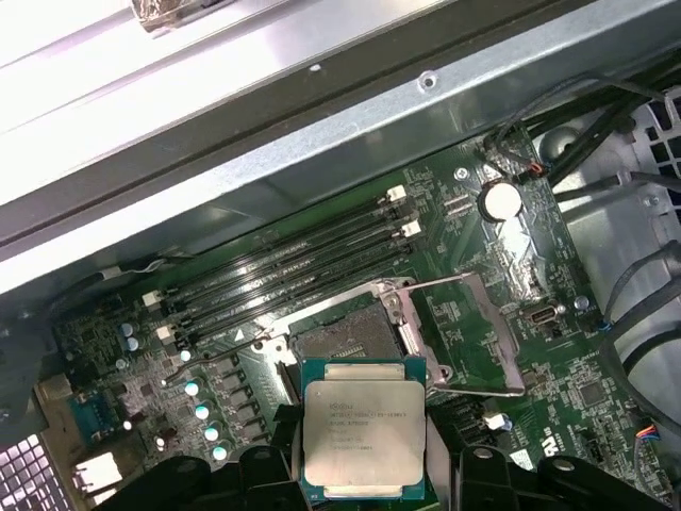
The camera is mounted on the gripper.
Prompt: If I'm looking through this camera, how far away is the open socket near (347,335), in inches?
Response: 9.7 inches

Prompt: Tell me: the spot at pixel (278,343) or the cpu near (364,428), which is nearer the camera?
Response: the cpu near (364,428)

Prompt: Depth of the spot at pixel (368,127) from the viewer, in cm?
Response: 9.6 centimeters

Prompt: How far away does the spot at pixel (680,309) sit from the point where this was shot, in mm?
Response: 252 millimeters

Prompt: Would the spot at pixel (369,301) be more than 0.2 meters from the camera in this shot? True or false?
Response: true

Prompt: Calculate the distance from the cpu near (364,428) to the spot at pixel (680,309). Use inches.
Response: 9.0 inches

